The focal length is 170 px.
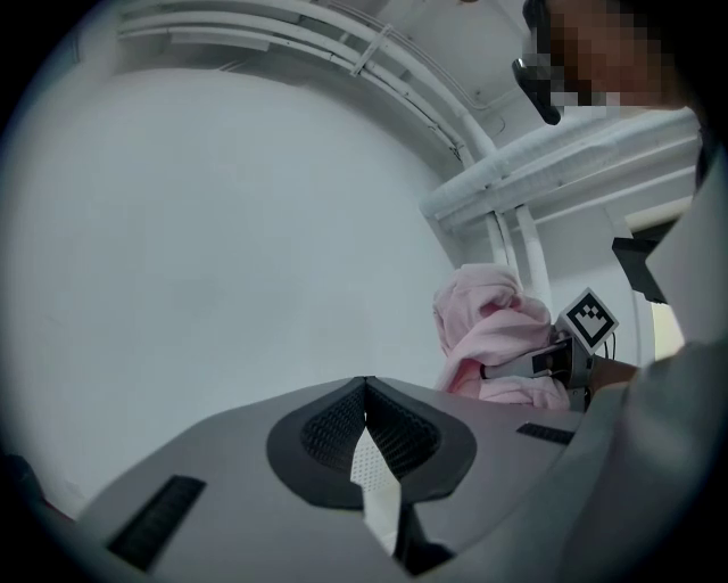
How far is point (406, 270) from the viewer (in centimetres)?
76.2

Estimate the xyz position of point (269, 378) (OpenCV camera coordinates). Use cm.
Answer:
(-24.4, 22.0, 37.7)

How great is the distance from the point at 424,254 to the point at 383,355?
56.8 cm

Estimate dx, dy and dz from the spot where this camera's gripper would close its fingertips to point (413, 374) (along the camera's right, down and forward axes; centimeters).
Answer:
(19.4, 29.0, 55.6)

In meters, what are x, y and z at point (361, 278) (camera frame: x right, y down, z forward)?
(-0.014, -0.050, 0.610)

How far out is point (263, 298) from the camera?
41.4cm

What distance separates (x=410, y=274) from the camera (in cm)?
76.7

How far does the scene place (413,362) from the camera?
2.224 feet

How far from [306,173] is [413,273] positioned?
624mm

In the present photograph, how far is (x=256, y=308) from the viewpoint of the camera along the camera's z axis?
400 millimetres

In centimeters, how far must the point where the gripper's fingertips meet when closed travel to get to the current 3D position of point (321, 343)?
40.5

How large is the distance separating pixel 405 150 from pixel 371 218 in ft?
2.804

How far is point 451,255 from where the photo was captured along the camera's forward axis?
3.424 ft

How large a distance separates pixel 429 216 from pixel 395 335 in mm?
776

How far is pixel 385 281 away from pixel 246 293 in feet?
1.570

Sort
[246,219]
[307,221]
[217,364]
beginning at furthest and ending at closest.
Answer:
[307,221] > [246,219] > [217,364]

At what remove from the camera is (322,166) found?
24.20 inches

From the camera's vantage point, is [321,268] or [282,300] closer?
[282,300]

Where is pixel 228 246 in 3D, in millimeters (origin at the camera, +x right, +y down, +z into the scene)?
(-370, -124, 384)

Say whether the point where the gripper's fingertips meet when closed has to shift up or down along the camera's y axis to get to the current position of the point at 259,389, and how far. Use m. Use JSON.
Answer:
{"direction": "down", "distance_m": 0.192}

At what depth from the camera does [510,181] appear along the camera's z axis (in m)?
0.642

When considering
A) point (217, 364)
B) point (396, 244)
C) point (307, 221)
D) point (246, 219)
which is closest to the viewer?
point (217, 364)

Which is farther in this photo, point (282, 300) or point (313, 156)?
point (313, 156)

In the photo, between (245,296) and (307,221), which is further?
(307,221)

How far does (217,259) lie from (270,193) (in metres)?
0.275

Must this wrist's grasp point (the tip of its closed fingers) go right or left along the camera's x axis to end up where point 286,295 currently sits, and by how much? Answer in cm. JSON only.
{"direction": "left", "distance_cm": 22.7}

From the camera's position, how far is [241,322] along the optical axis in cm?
37.1
